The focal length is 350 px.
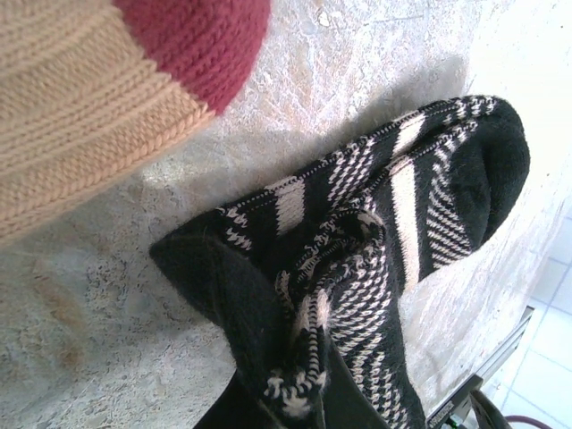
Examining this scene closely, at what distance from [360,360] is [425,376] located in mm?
220

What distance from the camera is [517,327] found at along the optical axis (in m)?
0.505

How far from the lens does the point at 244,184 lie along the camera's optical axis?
0.092m

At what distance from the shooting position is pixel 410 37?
0.115 m

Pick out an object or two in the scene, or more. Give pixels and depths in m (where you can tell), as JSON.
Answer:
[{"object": "black-and-white striped sock", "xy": [393, 232]}, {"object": "counter", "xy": [357, 79], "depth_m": 0.106}]

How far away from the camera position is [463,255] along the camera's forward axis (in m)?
0.159

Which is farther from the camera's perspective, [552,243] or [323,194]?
[552,243]

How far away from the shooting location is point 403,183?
122 millimetres

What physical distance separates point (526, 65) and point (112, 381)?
234mm

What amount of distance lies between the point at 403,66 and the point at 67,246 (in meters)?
0.112

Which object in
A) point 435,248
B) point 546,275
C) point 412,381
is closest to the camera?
point 435,248

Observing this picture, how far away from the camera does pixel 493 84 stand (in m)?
0.168

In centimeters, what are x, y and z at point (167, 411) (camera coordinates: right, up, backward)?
(-3.5, -5.8, -10.4)

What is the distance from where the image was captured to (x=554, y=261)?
52.2 centimetres

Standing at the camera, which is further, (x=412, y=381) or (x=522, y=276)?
(x=522, y=276)

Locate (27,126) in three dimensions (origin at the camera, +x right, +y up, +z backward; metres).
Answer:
(-0.034, 0.012, -0.046)

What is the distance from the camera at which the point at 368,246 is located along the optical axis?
0.090 m

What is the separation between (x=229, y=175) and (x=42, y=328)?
5.2 cm
